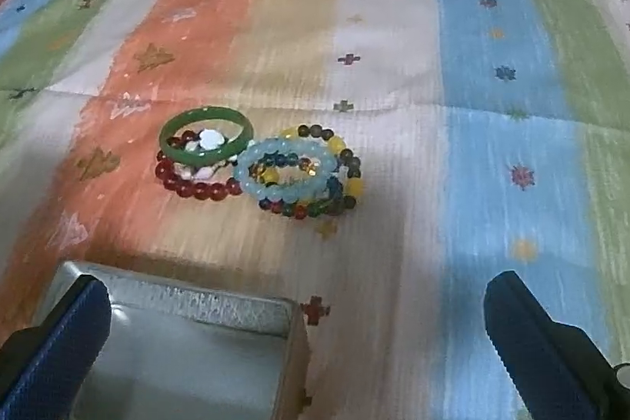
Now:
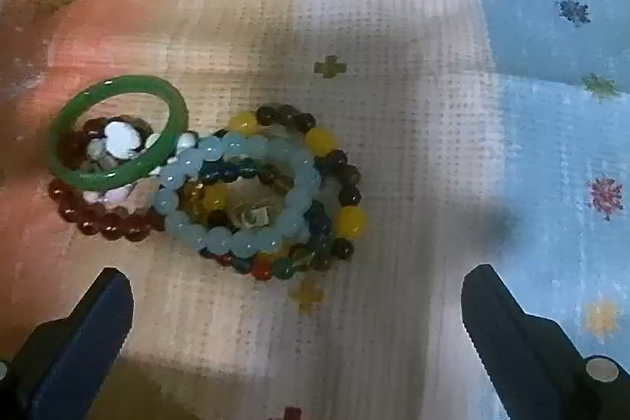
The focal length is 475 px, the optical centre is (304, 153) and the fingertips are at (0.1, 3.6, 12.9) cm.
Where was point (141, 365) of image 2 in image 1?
[215, 271]
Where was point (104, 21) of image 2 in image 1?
[193, 75]
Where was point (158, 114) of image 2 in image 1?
[234, 129]
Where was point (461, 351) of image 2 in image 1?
[426, 260]
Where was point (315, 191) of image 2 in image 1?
[333, 171]
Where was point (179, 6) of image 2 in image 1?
[246, 69]
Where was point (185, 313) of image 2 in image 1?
[248, 239]
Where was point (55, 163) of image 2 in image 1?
[160, 154]
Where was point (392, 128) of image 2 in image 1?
[381, 138]
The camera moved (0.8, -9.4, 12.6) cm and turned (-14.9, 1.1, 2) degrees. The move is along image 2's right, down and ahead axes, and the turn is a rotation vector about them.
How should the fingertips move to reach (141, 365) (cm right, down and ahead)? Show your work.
In image 1: (215, 271)
Lens distortion: too large to triangulate
Estimated depth: about 18.5 cm
Right of the camera: about -7.2 cm
Down from the camera: about 9.3 cm
Offset = (right, down, depth) - fingertips = (-7.2, 9.3, 18.5) - (0.1, 3.6, 12.9) = (-7.3, 5.7, 5.6) cm
If I closed now, would that point be between the fingertips? no
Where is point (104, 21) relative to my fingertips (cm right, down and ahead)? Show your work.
In image 1: (193, 75)
Lens distortion: too large to triangulate
Estimated depth: about 26.2 cm
Right of the camera: about -12.2 cm
Down from the camera: about -8.0 cm
Offset = (right, down, depth) - fingertips = (-12.2, -8.0, 26.2) - (0.1, 3.6, 12.9) = (-12.3, -11.6, 13.3) cm
If I closed now, would that point be between the fingertips? no
